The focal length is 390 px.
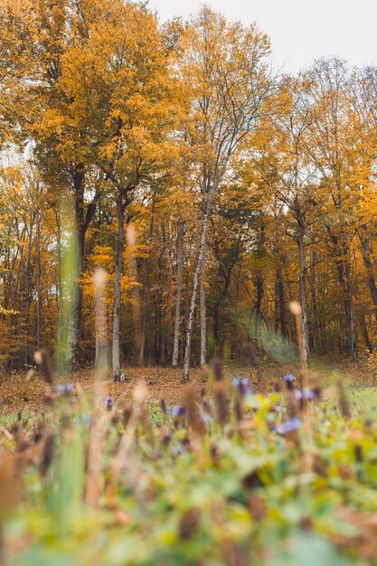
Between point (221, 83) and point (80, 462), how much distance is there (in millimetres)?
14090

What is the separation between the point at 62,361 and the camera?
63.2 feet

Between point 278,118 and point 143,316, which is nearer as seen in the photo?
point 278,118

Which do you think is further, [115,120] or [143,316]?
[143,316]

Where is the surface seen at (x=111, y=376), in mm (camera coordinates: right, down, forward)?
(-3136, 3818, 15797)

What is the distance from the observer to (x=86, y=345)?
88.4ft

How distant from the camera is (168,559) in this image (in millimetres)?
873

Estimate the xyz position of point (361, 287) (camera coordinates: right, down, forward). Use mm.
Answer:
(10963, 316, 24578)

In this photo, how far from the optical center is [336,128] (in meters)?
18.8

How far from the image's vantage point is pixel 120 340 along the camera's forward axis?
86.6ft

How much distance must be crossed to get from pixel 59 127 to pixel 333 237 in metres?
15.2

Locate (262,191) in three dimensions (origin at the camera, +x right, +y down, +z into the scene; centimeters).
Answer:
(323, -399, 1684)

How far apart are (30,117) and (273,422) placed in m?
15.3

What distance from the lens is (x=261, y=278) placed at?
87.7 ft

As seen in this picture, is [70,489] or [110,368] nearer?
[70,489]

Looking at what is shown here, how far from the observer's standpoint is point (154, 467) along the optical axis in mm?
1599

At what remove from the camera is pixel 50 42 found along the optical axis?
17.3 m

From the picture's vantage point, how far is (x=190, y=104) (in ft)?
47.8

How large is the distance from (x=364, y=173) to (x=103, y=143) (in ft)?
35.1

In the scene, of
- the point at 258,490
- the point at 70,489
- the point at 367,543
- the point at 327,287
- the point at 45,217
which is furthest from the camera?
the point at 327,287

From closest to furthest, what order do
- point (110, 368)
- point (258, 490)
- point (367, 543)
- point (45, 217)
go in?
point (367, 543), point (258, 490), point (110, 368), point (45, 217)

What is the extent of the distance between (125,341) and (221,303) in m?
7.40

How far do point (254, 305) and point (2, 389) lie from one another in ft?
61.7
